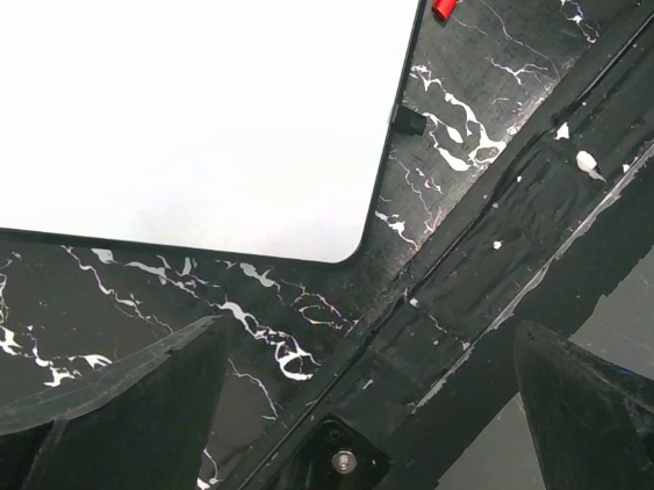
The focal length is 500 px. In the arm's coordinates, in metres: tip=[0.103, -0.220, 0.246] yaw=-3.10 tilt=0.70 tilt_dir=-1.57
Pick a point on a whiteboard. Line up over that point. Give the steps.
Whiteboard: at (158, 115)
Spot straight below the gripper: (361, 245)
Offset right in the image ≈ -0.105 m
Offset up in the image ≈ 0.077 m
Image right, in the arm's axes = (cos(yaw), sin(yaw)) = (cos(-3.10), sin(-3.10)) = (-0.999, -0.042)
Image up, in the arm's axes = (-sin(yaw), cos(yaw)) = (0.042, -0.999)
Move = offset right · image right + offset up · image up = -0.105 · (-0.999, -0.042) + 0.077 · (0.042, -0.999) = (0.108, -0.073) m
New position = tip + move = (0.103, -0.220) + (0.108, -0.073) = (0.211, -0.293) m
Distance to move = √(0.108² + (-0.073)²) = 0.130 m
Lined up before the move (within 0.02 m)? 0.130 ≥ 0.02, so no
